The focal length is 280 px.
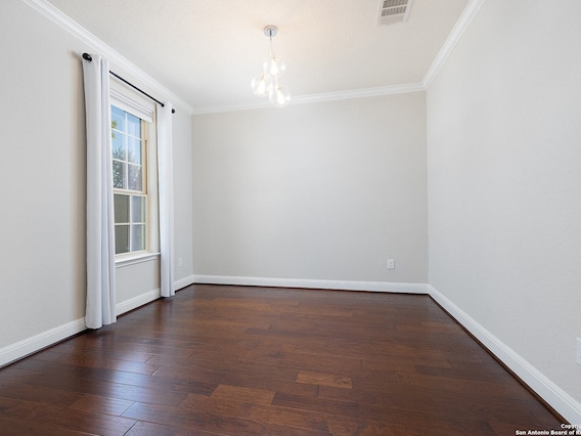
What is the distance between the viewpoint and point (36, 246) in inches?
82.4

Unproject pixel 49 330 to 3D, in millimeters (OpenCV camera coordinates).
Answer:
(-1937, 898, 2193)

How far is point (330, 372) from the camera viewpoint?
1.89 metres

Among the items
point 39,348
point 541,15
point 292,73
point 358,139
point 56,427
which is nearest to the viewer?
point 56,427

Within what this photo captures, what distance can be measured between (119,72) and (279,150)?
2.12 metres

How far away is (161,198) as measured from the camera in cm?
358

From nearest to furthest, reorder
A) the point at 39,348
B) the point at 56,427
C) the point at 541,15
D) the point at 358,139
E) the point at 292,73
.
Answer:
the point at 56,427 < the point at 541,15 < the point at 39,348 < the point at 292,73 < the point at 358,139

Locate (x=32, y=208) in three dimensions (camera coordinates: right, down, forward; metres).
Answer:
(-1.96, -0.07, 2.07)

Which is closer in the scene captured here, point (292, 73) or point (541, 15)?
point (541, 15)

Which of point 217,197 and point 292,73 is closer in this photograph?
point 292,73

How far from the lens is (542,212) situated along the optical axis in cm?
164

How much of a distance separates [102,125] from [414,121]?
359 centimetres

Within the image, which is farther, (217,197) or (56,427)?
(217,197)

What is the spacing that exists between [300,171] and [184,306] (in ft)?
7.63

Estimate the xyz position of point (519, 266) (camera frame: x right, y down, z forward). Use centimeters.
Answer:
(142, 30, 185)

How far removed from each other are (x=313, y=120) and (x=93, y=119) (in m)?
2.65

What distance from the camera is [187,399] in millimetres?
1578

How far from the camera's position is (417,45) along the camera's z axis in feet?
9.42

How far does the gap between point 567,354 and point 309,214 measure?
290cm

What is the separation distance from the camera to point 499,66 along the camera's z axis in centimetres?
204

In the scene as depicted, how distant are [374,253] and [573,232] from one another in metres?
2.51

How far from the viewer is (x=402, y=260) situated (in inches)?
151

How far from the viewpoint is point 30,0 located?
6.68 ft
